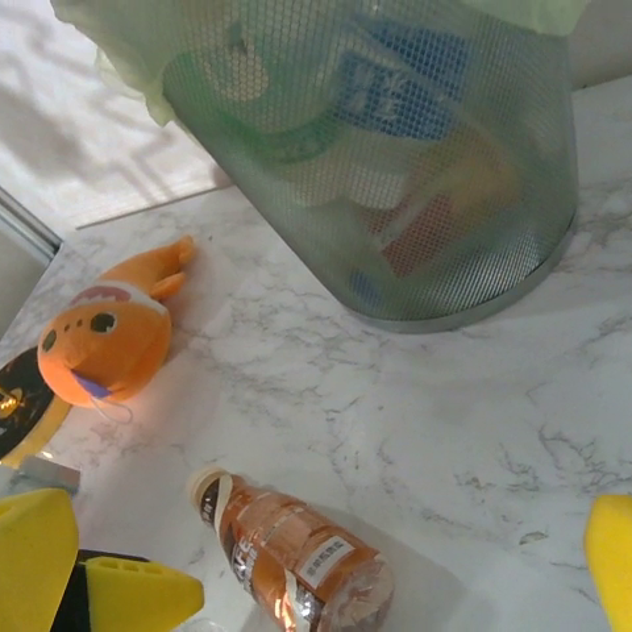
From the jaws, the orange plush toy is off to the left as seen in the photo.
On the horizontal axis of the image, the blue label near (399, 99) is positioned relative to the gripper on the right.
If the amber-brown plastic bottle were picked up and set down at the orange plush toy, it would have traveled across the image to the left.
